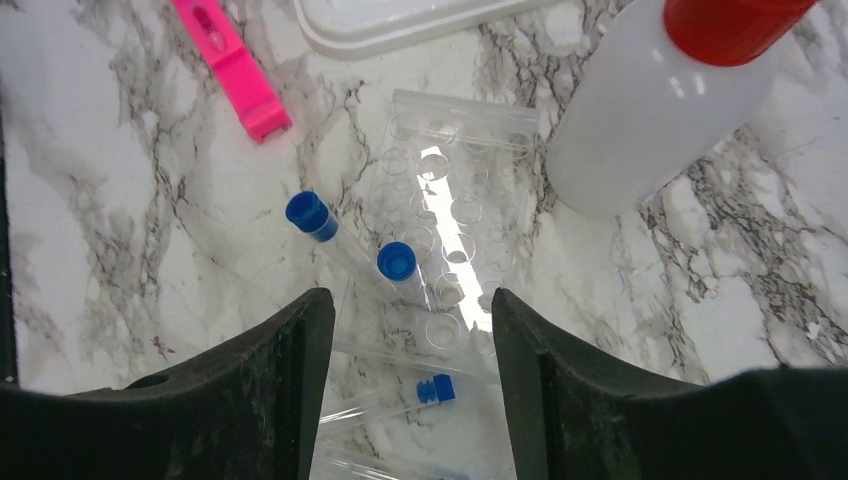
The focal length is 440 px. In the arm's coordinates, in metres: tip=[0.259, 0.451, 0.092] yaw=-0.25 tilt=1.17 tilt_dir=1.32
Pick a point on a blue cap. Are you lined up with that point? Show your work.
Blue cap: at (396, 257)
Going straight down, the gripper lands at: (418, 324)
Gap right in the picture ≈ -0.004 m
Gap up in the picture ≈ 0.011 m
Picture right, in the arm's axes = (cos(yaw), sin(yaw)) = (cos(-0.25), sin(-0.25)) = (0.969, -0.247)
Picture up, in the arm's axes = (-sin(yaw), cos(yaw)) = (0.247, 0.969)
Move = gap right × picture right + gap up × picture up = -0.004 × (0.969, -0.247) + 0.011 × (0.247, 0.969) = (-0.001, 0.012) m
New position = tip + move = (0.259, 0.451) + (-0.001, 0.012) = (0.258, 0.463) m
Length of the move = √((-0.001)² + 0.012²) = 0.012 m
Lined up (within 0.02 m)? 0.012 < 0.02, so yes
